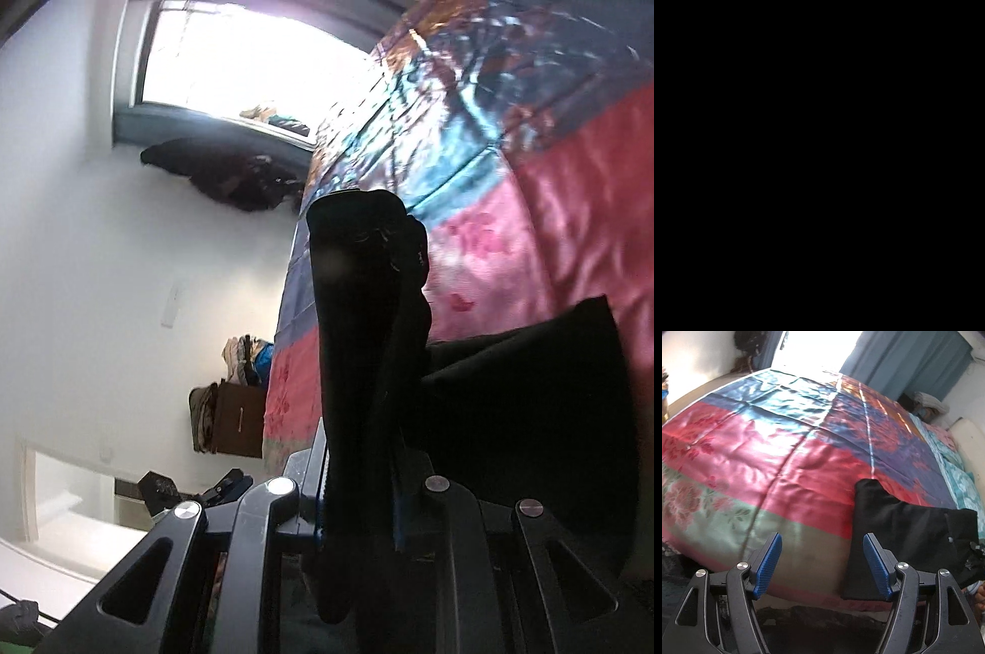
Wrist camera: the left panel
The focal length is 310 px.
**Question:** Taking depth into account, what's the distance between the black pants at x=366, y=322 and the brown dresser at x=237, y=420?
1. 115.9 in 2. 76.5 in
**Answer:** 2. 76.5 in

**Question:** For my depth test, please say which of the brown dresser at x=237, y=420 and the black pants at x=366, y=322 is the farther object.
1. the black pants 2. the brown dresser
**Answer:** 2. the brown dresser

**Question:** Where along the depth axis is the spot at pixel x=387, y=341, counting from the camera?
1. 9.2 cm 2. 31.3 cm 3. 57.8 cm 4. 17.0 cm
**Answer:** 1. 9.2 cm

